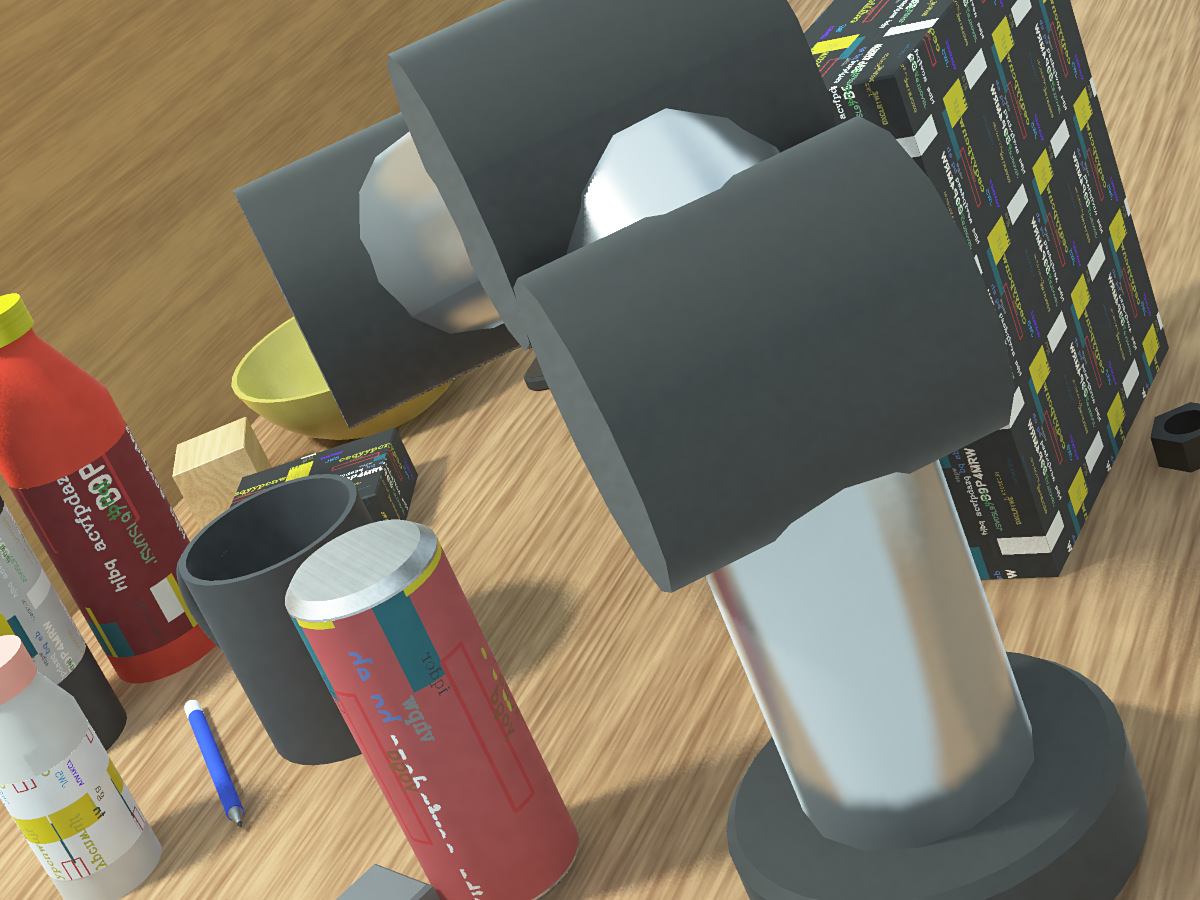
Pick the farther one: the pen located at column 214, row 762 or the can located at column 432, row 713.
The pen is more distant.
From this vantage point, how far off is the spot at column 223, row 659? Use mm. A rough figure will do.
About 948mm.
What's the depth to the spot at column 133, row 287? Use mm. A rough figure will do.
That's 1514mm.
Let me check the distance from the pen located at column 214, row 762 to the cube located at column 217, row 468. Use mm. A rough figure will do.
Around 236mm, point to point.
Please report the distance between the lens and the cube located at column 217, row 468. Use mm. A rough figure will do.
Around 1056mm.
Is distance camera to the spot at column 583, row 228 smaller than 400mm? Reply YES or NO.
NO
